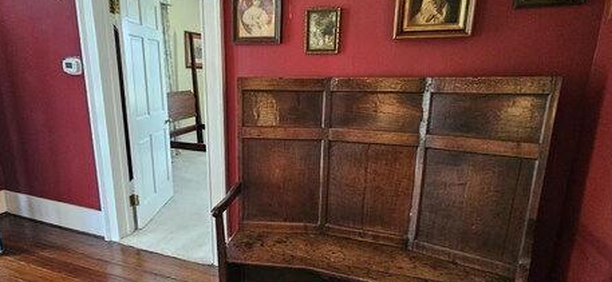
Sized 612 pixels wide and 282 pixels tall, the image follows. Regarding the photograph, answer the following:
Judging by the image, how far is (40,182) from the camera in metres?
2.67

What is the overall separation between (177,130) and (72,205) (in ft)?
8.32

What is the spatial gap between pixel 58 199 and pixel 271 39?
2235 mm

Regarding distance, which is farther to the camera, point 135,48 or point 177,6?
point 177,6

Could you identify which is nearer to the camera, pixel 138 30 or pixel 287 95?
pixel 287 95

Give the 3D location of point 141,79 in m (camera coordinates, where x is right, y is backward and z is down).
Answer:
(-1.33, -2.69, -0.49)

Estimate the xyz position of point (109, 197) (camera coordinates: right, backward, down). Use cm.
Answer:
(-150, -248, 43)

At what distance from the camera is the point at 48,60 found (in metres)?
2.37

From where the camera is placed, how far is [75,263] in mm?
2186

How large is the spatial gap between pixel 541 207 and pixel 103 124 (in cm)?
264

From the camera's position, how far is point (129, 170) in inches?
104

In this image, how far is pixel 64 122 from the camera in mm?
2457

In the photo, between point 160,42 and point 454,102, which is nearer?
point 454,102

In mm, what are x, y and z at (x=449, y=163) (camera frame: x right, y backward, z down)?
(649, -1683, 109)

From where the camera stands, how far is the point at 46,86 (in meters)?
2.43

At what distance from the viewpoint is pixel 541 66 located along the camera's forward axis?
164 cm

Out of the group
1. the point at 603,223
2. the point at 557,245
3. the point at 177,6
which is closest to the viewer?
the point at 603,223

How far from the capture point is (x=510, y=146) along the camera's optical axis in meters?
1.54

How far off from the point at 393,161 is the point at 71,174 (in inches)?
94.7

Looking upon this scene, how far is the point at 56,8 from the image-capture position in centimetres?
226

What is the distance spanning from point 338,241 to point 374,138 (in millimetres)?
568

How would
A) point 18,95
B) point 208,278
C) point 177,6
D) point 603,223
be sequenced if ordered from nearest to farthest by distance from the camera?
point 603,223, point 208,278, point 18,95, point 177,6

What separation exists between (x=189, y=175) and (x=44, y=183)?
1.76 meters
